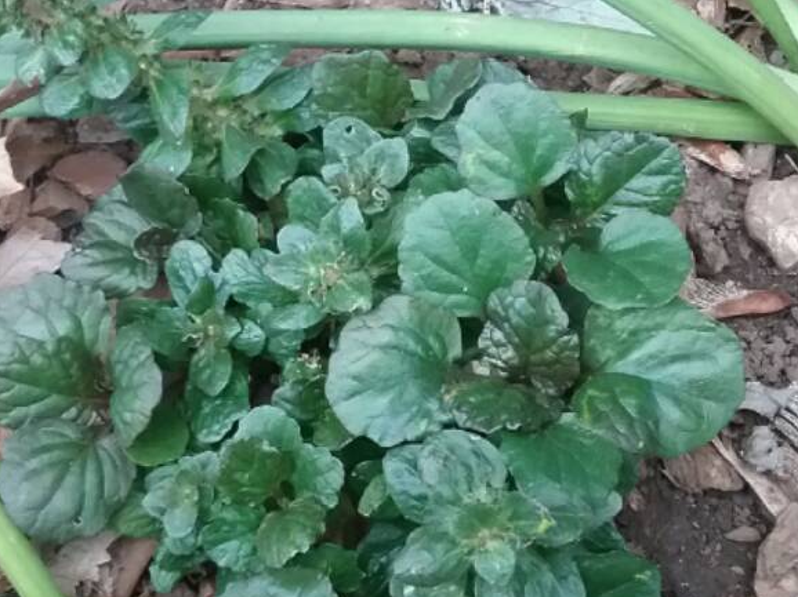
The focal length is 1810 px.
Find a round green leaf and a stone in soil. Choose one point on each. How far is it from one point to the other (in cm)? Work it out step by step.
Round green leaf: at (659, 378), depth ≈ 45.3 cm
Stone in soil: at (784, 217), depth ≈ 52.1 cm
Gap in the image plane ≈ 6.6 cm
Depth gap = 52.1 − 45.3 = 6.8 cm
Straight-line distance = √(gap in the image plane² + depth gap²) = √(6.6² + 6.8²) = 9.5 cm
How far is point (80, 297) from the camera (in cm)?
47.8
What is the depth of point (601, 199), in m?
0.477
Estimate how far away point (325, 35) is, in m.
0.501
